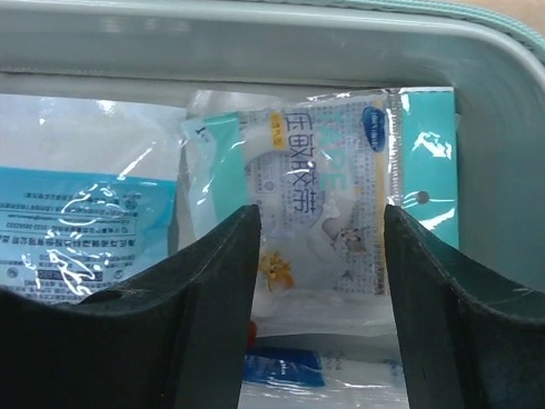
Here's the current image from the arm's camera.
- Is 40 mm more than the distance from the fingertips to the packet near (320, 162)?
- yes
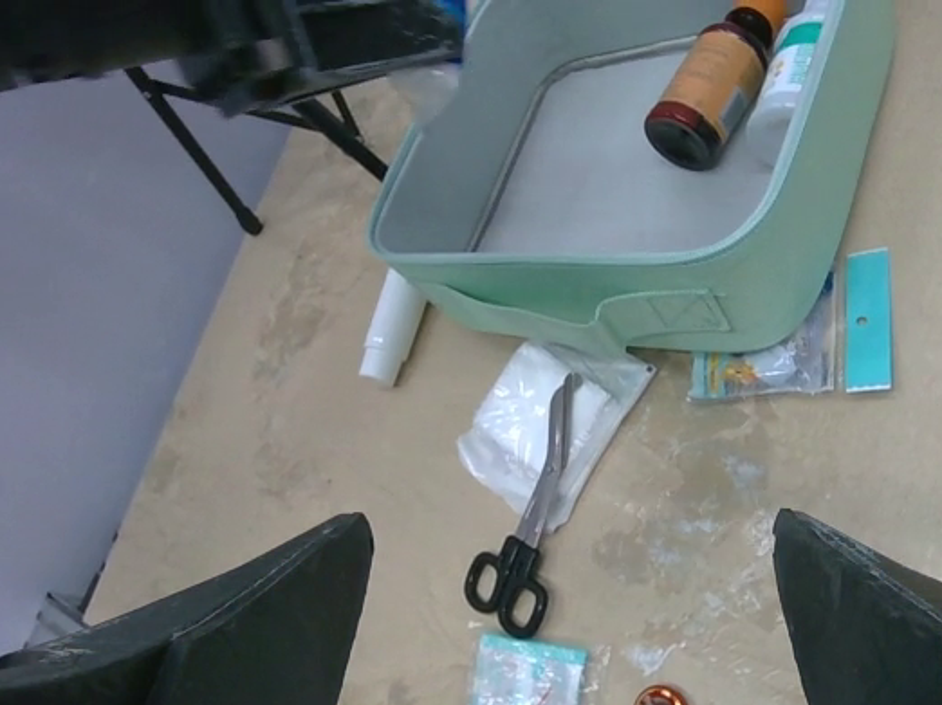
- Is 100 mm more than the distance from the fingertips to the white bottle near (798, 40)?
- no
